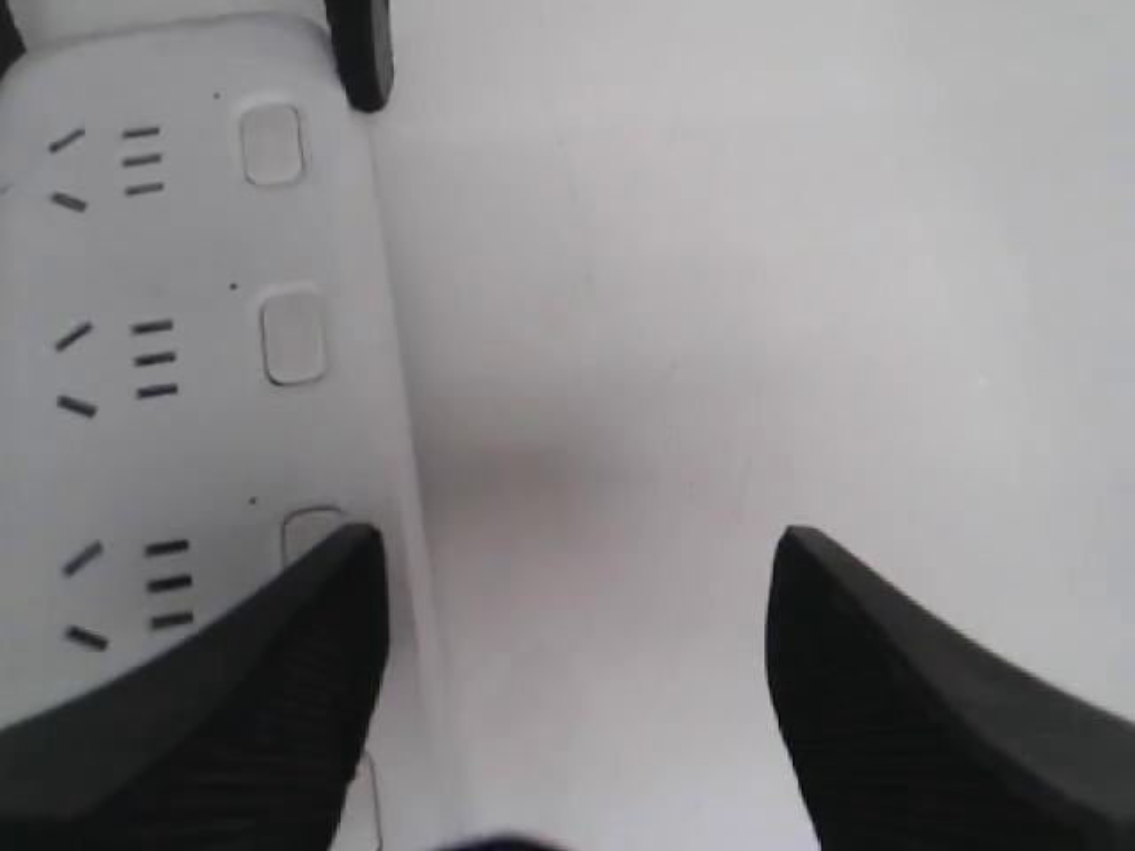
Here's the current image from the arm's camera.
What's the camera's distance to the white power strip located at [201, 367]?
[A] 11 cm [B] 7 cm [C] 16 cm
C
